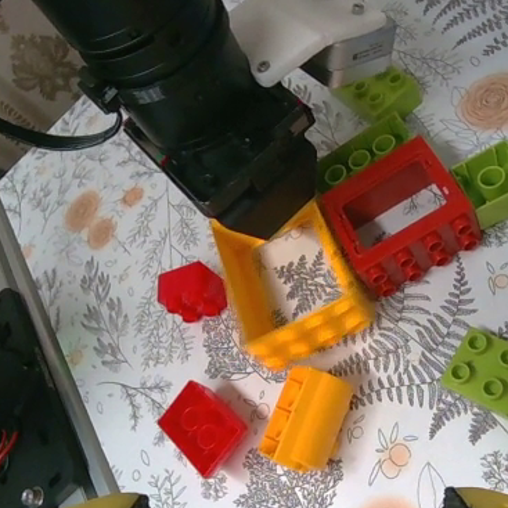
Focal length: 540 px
Q: In a list sorted by increasing x-coordinate, would an object exactly at the image centre come before or after the green square brick at (389, 92)?
A: Before.
Q: To look directly at the red hollow frame lego at (399, 260), should a person facing the camera head-on turn right or left?
A: Left.
Q: If the photo were read like a map with north at the top, which of the red hollow frame lego at (399, 260) or the green square brick at (389, 92) would be further south?
A: The red hollow frame lego.
Q: If someone viewed this photo upside down, would the green square brick at (389, 92) look lower than the red hollow frame lego at (399, 260) to them?
A: Yes.
